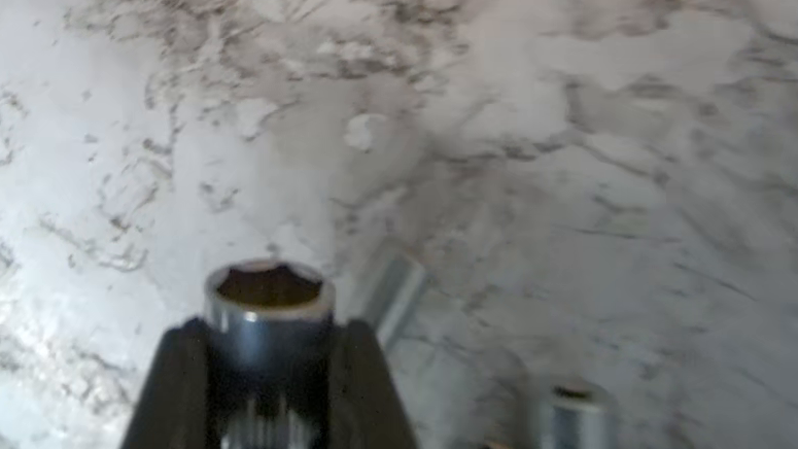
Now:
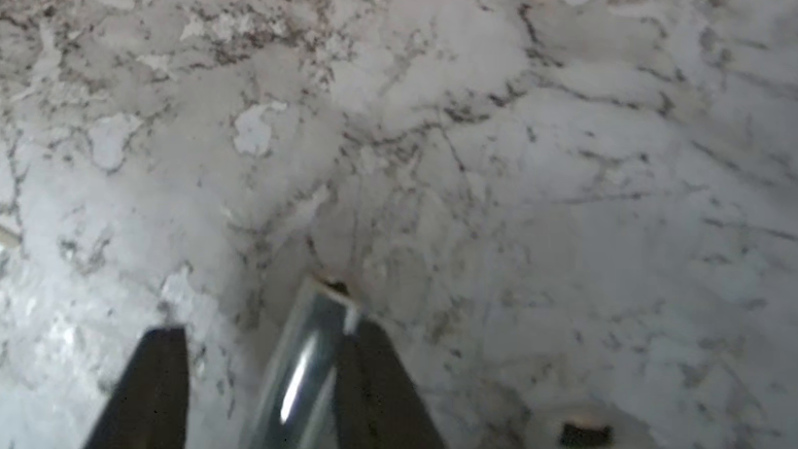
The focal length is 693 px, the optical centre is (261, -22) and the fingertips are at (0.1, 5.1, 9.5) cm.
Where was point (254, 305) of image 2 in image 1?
[339, 259]
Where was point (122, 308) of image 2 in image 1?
[239, 242]
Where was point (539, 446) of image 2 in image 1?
[537, 394]
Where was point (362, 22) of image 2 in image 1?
[453, 70]
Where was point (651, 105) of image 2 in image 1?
[651, 175]
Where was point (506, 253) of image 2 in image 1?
[530, 259]
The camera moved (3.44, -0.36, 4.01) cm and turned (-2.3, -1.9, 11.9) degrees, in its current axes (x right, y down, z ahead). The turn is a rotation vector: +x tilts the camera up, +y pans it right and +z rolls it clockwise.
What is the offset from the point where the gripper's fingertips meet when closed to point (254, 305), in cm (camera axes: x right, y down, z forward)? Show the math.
Match in image 1: (339, 259)
Lens distortion: small
Corrected for the turn = (339, 259) rotated by (2.3, 1.9, -11.9) degrees = (414, 205)
Parallax in x = 414 - 254 = 160 px
Pixels from centre = 414 - 261 = 153 px
Depth = (focal length · move right - pixels from centre · move ahead) / parallax = (693 · 3.44 - 153 · 4.01) / 160 = (2383.92 - 613.53) / 160 = 1770.39 / 160 = 11.1 cm
Right of the camera ≈ -0.1 cm
Down from the camera ≈ 4.9 cm
Offset = (right, down, depth) - fingertips = (-0.1, 4.9, 11.1) - (0.1, 5.1, 9.5) = (-0.2, -0.2, 1.6) cm
If I closed now, would that point be between the fingertips? maybe
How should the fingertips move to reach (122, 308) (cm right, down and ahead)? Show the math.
Match in image 1: (239, 242)
Lens distortion: small
Corrected for the turn = (239, 242) rotated by (2.3, 1.9, -11.9) degrees = (313, 208)
Parallax in x = 313 - 122 = 191 px
Pixels from centre = 313 - 261 = 52 px
Depth = (focal length · move right - pixels from centre · move ahead) / parallax = (693 · 3.44 - 52 · 4.01) / 191 = (2383.92 - 208.52) / 191 = 2175.4 / 191 = 11.4 cm
Right of the camera ≈ -2.3 cm
Down from the camera ≈ 5.1 cm
Offset = (right, down, depth) - fingertips = (-2.3, 5.1, 11.4) - (0.1, 5.1, 9.5) = (-2.4, 0.0, 1.9) cm
If I closed now, would that point be between the fingertips? no
